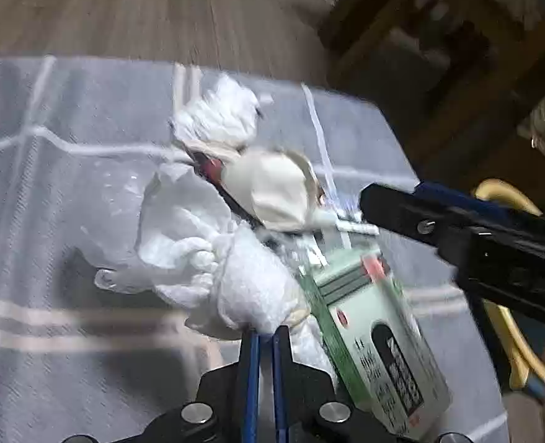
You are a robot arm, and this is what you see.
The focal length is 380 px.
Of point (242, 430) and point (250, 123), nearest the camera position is point (242, 430).
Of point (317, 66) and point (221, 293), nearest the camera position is point (221, 293).
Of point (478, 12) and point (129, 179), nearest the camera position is point (129, 179).
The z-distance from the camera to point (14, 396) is 0.139 m.
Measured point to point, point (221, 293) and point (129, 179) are 0.149 m apart.
